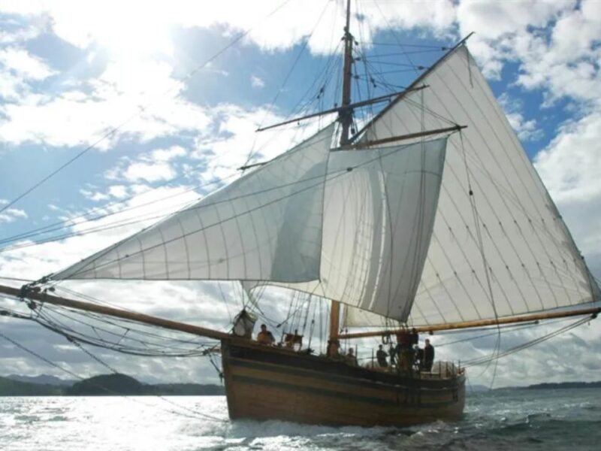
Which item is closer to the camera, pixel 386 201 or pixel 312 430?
pixel 312 430

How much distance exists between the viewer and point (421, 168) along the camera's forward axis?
30.4m

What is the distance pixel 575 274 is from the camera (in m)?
32.8

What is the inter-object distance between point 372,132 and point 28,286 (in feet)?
74.3

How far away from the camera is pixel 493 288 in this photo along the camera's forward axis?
3372 centimetres

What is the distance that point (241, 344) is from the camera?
23.1m

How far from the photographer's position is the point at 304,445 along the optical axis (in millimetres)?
19578

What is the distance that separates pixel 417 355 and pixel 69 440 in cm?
1747

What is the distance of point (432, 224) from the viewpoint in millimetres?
30219

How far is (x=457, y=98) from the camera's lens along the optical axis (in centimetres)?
3619

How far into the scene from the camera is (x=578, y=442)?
80.3 ft

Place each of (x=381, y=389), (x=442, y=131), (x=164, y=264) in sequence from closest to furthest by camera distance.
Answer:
1. (x=164, y=264)
2. (x=381, y=389)
3. (x=442, y=131)

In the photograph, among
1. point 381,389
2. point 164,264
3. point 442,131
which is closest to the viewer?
point 164,264

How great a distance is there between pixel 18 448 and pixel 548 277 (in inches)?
1066

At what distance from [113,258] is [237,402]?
7.59 m

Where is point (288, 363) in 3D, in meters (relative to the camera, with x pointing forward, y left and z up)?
(23.02, 0.47, -5.27)

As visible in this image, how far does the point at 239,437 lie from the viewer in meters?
21.5

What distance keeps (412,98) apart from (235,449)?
78.7ft

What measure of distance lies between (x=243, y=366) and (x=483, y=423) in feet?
60.7

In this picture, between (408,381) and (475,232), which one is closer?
(408,381)

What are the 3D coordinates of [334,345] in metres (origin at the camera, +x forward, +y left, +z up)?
(30.05, -1.70, -5.97)

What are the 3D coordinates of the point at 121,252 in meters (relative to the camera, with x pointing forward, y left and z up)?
(19.38, 5.76, -0.86)

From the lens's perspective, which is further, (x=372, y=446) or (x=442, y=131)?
(x=442, y=131)
